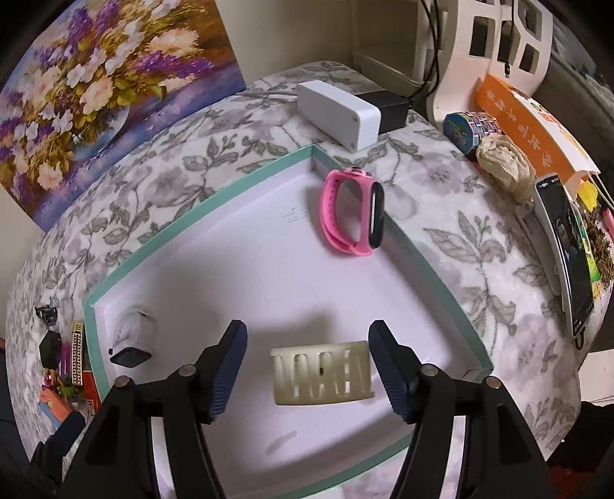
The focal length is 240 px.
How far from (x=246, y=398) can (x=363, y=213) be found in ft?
0.500

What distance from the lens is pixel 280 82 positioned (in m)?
0.312

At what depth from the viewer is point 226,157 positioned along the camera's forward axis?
0.246m

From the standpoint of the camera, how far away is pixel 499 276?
15.4cm

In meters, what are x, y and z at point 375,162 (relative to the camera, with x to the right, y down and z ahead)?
(0.070, -0.102, 0.214)

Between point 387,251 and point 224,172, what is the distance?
188 millimetres

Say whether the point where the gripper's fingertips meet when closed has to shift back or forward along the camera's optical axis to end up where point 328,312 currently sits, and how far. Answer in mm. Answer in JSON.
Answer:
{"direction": "forward", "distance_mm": 34}

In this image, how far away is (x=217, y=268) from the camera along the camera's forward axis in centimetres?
18.9

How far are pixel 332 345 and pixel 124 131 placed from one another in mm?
462

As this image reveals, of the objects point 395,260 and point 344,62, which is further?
point 344,62

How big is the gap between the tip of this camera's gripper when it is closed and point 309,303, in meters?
0.040

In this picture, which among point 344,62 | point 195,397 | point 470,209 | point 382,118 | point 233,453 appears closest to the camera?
point 195,397

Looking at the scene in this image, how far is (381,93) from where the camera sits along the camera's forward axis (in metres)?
0.212

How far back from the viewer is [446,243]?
0.172m

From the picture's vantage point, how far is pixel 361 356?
0.356 ft

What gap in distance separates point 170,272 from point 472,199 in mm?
303

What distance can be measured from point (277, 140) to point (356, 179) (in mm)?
143

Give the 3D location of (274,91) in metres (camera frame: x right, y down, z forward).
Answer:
(-0.050, -0.272, 0.298)

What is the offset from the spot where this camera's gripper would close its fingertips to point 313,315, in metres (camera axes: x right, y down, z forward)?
(0.005, 0.000, 0.035)

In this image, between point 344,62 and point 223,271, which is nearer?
point 223,271

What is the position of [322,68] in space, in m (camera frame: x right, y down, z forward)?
(0.031, -0.359, 0.322)

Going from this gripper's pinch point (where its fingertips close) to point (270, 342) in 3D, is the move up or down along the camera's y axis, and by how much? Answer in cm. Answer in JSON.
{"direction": "down", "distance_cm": 2.0}

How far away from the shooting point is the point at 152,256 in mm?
189

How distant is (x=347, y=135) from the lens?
21.0 centimetres

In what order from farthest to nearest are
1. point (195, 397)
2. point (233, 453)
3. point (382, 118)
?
point (382, 118)
point (233, 453)
point (195, 397)

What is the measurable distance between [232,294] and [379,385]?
0.128m
